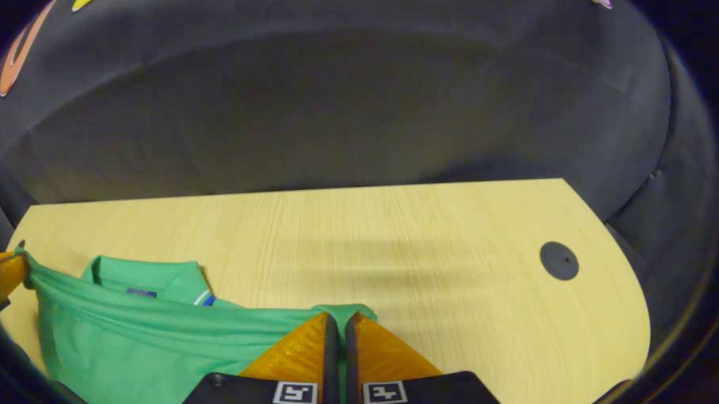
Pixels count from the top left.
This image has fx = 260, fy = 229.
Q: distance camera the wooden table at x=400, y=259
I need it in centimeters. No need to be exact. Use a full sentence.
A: From where the picture was taken, the wooden table at x=400, y=259 is about 21 centimeters away.
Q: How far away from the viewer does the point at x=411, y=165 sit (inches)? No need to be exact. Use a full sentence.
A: From the viewpoint of this photo, the point at x=411, y=165 is 11 inches away.
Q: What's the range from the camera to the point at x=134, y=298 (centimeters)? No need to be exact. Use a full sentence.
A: The range from the camera to the point at x=134, y=298 is 13 centimeters.
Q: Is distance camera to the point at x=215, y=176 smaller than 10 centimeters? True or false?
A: false
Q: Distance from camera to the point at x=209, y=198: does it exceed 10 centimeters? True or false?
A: true
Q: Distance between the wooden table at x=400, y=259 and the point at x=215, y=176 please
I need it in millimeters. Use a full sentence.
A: The Euclidean distance from the wooden table at x=400, y=259 to the point at x=215, y=176 measures 216 millimeters.
